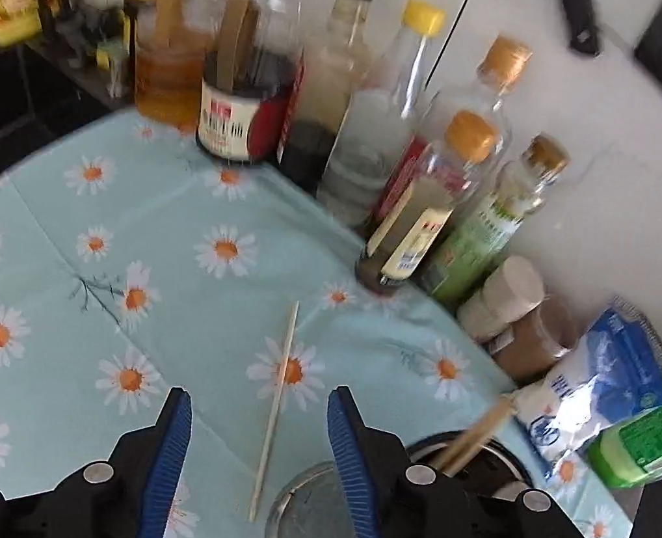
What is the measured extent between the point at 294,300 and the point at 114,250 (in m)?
0.179

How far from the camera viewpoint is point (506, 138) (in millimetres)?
301

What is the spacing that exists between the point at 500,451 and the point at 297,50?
1.172 feet

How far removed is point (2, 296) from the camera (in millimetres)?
277

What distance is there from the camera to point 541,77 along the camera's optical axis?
280mm

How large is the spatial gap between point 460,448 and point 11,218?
44.5 cm

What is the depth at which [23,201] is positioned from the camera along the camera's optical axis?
1.103ft

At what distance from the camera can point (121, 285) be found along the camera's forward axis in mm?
325

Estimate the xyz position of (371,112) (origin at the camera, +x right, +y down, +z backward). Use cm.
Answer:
(4.1, -14.2, -34.8)

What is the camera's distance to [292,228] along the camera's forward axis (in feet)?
1.367

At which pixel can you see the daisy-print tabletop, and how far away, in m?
[52, 280], 0.304 m

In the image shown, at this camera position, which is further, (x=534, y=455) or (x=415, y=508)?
(x=534, y=455)

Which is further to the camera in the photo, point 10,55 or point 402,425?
point 10,55

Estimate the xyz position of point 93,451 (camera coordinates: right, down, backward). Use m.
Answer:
(-0.176, 0.138, -0.242)

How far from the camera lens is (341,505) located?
0.276 m

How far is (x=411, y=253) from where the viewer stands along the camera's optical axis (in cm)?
34.7

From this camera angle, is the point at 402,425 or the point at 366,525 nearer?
the point at 366,525

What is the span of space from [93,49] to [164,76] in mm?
242
